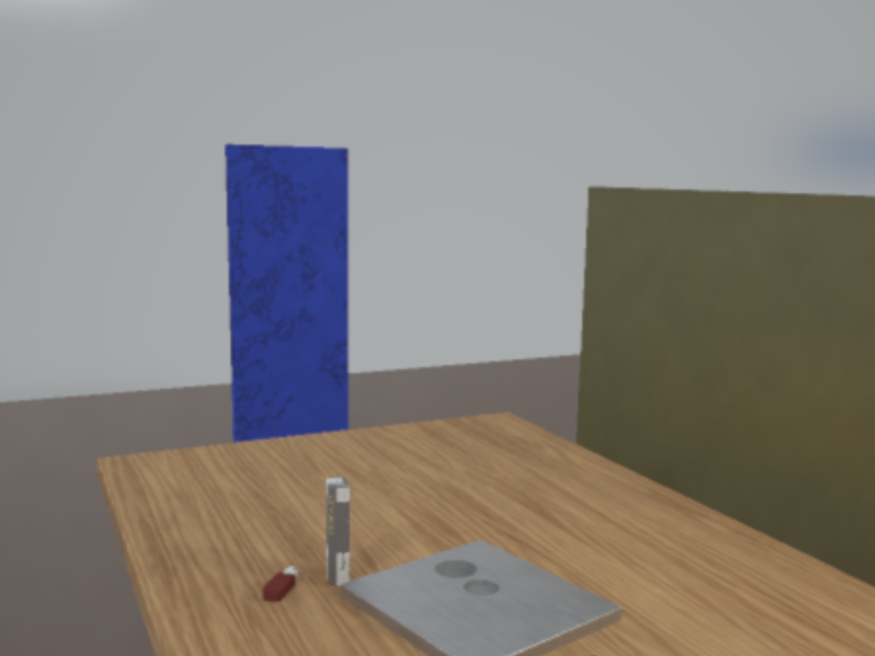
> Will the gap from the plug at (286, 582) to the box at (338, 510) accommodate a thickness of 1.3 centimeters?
yes
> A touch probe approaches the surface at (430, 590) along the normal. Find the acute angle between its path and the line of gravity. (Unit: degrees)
0
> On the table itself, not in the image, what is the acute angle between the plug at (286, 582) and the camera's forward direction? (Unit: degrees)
14
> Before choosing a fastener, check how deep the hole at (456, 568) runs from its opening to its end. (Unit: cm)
0.9
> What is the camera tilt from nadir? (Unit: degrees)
80
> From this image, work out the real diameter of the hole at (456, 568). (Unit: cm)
4.0
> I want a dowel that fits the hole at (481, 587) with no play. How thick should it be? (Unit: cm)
3.3
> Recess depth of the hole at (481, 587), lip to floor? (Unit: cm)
0.6
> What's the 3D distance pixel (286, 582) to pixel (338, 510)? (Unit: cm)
8.0
